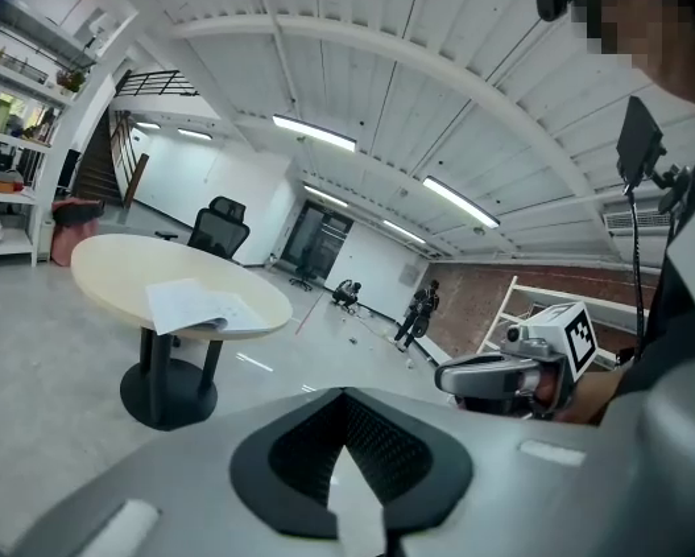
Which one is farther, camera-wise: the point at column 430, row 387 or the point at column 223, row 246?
The point at column 430, row 387.
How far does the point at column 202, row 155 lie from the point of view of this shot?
About 4.01 m.
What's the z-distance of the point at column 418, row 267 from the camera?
About 5.51 m.
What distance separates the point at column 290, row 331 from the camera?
About 2.38 m.
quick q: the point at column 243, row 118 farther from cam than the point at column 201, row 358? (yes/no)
Yes.
